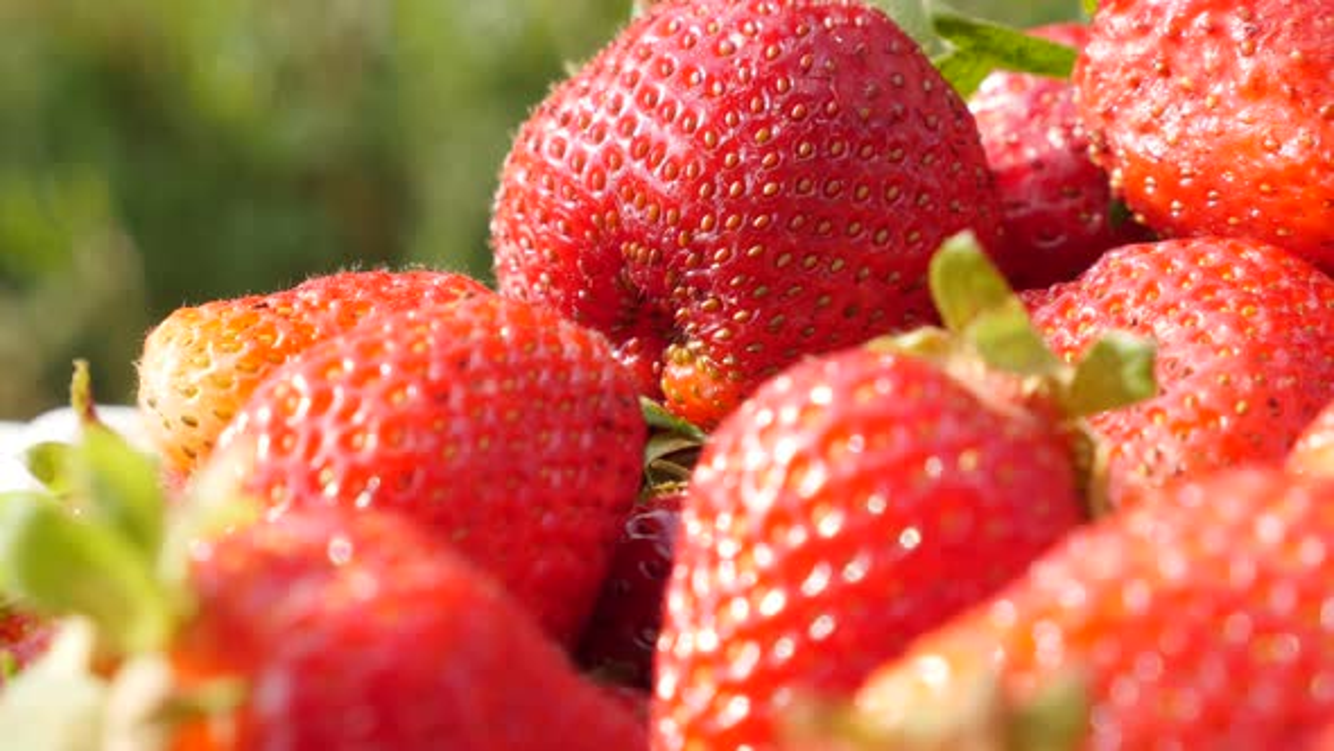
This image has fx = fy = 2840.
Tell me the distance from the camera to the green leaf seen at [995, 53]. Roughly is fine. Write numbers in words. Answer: Twenty-nine centimetres
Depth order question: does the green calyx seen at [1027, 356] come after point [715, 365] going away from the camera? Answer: No
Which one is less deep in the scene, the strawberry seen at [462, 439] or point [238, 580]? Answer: Point [238, 580]
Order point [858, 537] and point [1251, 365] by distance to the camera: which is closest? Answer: Point [858, 537]
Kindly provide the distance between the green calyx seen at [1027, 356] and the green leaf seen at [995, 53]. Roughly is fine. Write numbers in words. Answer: Ten centimetres
